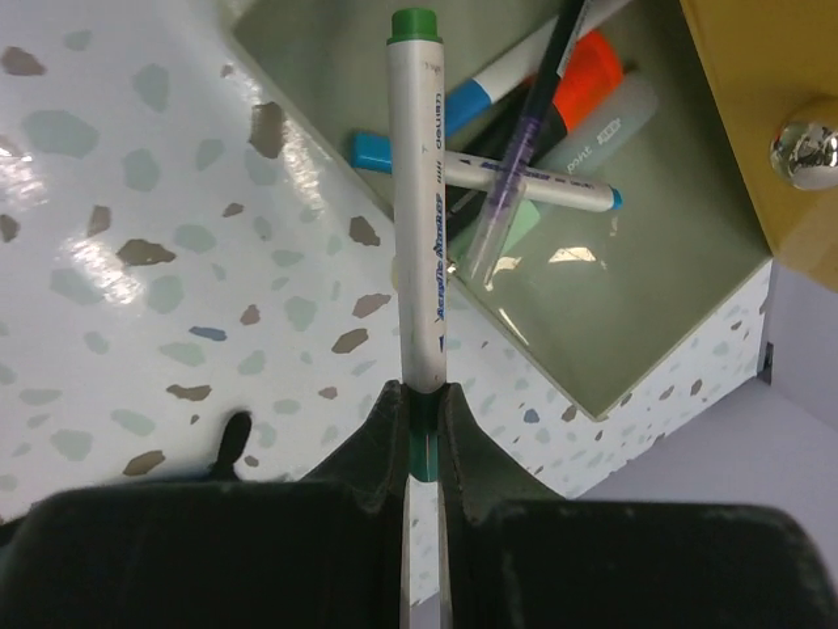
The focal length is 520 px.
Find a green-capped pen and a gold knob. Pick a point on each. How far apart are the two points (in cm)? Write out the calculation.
Green-capped pen: at (419, 197), depth ≈ 11.0 cm
Gold knob: at (805, 152), depth ≈ 13.0 cm
Offset across the image ≈ 10.0 cm
Depth offset = 13.0 - 11.0 = 2.0 cm
Straight-line distance = √(offset across the image² + depth offset²) = √(10.0² + 2.0²) = 10.2 cm
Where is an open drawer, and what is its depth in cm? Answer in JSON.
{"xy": [630, 341], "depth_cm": 24.5}
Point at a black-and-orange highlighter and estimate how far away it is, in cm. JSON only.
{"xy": [583, 79], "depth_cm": 20.8}
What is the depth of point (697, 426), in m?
0.537
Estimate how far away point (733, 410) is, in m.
0.539
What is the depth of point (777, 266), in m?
0.420
